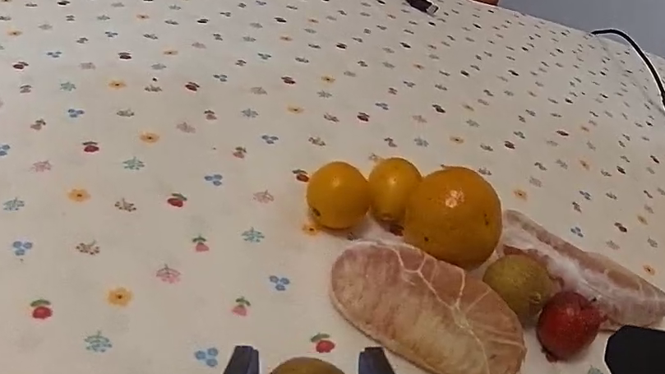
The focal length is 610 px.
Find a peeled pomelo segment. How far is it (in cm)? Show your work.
Position in the image: (427, 318)
Edge pixels: (337, 257), (520, 365)
Span in pixels = √((520 − 337)² + (365 − 257)²) = 212 px
True span ≈ 7.3 cm
Depth = focal length × true span / span in pixels = 610 × 7.3 / 212 = 21.0 cm
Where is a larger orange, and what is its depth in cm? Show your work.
Position in the image: (451, 214)
Edge pixels: (412, 191), (500, 239)
Span in pixels = √((500 − 412)² + (239 − 191)²) = 100 px
True span ≈ 3.8 cm
Depth = focal length × true span / span in pixels = 610 × 3.8 / 100 = 23.2 cm
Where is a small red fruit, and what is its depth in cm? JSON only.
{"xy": [567, 325], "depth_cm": 20.9}
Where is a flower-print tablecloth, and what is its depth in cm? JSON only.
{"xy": [57, 127], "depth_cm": 24.6}
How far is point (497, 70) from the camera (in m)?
0.432
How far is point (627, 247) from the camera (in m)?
0.292
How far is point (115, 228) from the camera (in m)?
0.211
